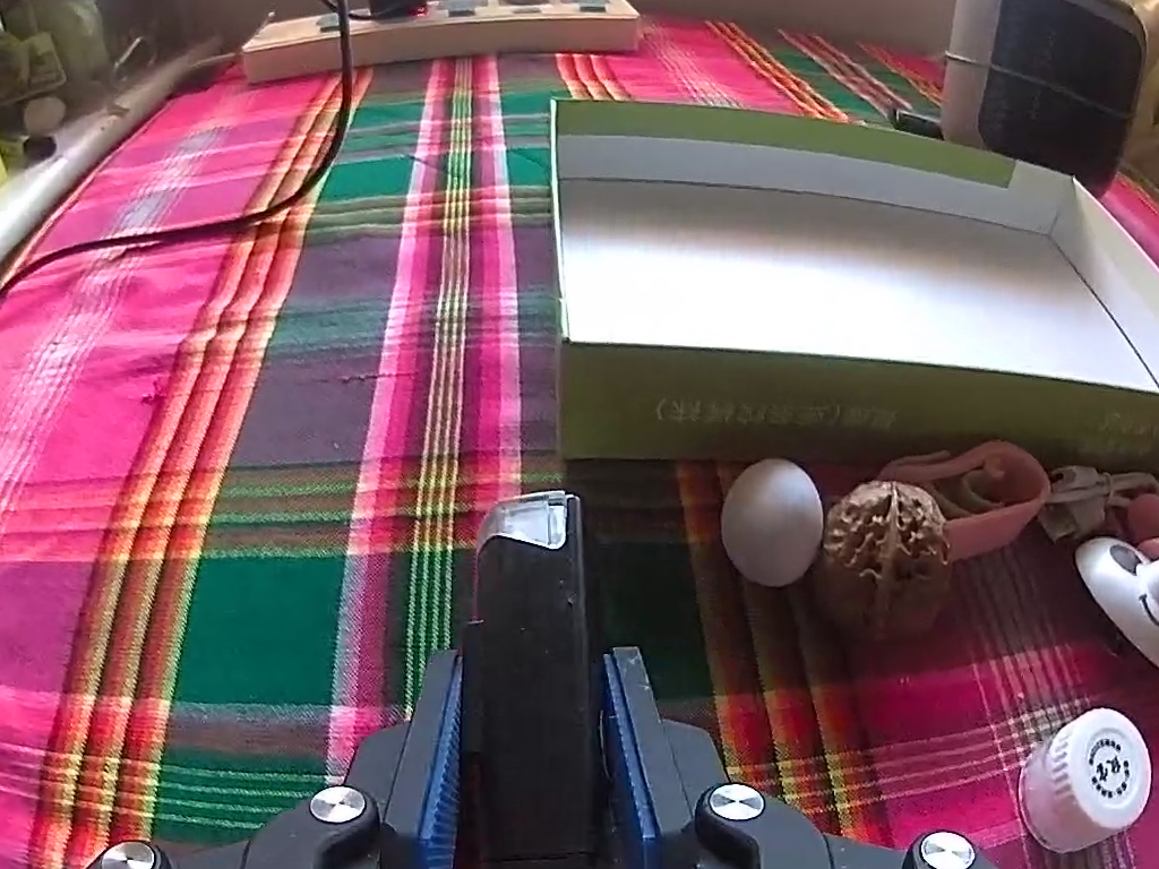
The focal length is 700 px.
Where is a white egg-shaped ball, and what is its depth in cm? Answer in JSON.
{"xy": [770, 521], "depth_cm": 13.0}
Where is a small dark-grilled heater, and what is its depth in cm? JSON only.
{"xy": [1045, 61], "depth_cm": 22.7}
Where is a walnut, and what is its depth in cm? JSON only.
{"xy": [883, 555], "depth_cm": 11.8}
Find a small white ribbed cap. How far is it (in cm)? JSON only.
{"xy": [1085, 779], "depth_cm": 9.3}
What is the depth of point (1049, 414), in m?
0.142
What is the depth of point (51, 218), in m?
0.268
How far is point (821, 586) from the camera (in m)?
0.127
